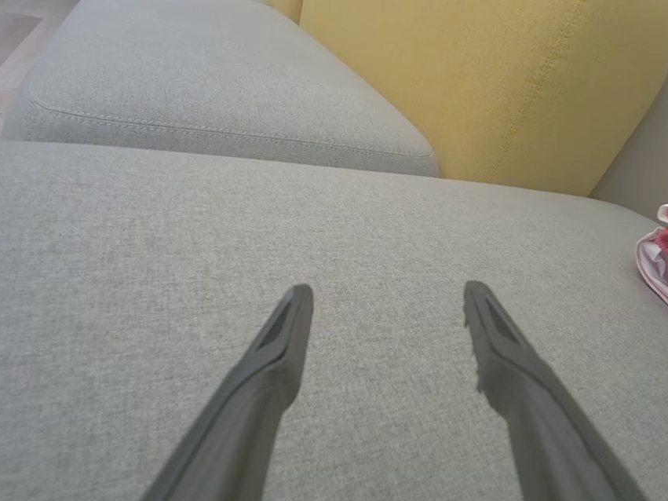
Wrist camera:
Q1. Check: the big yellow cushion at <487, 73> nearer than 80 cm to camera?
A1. Yep

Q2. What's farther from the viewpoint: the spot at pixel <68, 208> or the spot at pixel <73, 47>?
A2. The spot at pixel <73, 47> is more distant.

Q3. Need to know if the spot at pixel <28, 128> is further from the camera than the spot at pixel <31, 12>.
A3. Nope

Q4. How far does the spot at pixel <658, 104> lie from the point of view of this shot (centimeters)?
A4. About 60.6 cm.

